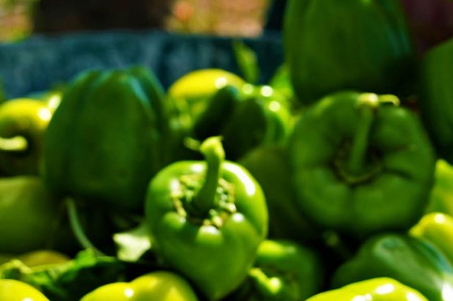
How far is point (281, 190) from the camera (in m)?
0.805
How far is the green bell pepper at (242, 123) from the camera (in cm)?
87.8
